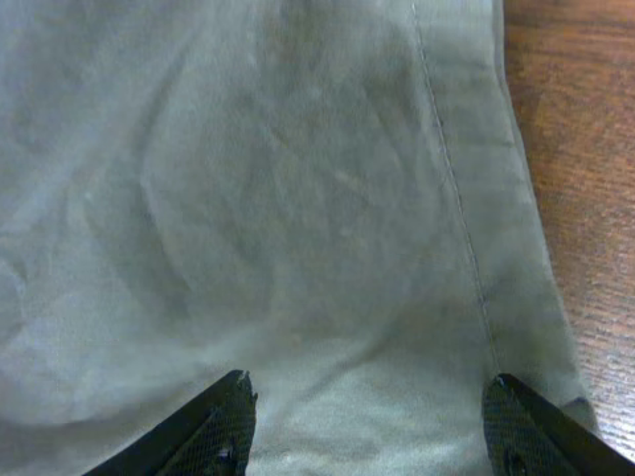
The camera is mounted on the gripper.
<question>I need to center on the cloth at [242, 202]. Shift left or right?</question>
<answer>Left</answer>
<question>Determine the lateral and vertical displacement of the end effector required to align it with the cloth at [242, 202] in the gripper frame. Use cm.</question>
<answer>4.0 centimeters left / 2.5 centimeters up</answer>
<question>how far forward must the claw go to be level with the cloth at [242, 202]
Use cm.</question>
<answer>5.4 centimeters</answer>
